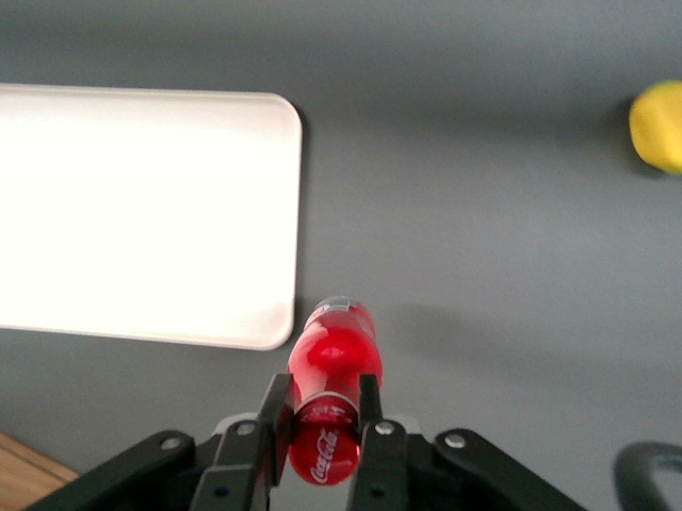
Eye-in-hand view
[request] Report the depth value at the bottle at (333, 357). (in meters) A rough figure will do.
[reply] 0.20 meters.
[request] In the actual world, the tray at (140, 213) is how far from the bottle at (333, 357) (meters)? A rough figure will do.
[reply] 0.34 meters.
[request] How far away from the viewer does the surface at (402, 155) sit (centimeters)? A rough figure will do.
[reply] 42 centimeters.
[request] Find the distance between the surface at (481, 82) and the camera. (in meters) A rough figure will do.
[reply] 0.41 meters.
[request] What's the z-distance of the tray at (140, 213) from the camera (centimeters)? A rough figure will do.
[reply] 45 centimeters.
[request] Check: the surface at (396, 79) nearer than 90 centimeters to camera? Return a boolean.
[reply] True
